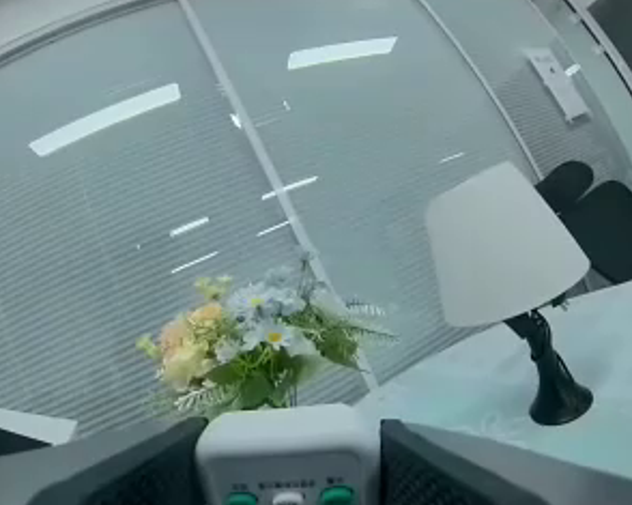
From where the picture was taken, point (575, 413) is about 37.1 centimeters away.
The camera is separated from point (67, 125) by 86.0 centimeters.
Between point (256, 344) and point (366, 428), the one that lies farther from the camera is point (256, 344).
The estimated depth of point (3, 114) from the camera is 80.2 centimeters.
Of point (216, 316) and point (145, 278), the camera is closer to point (216, 316).
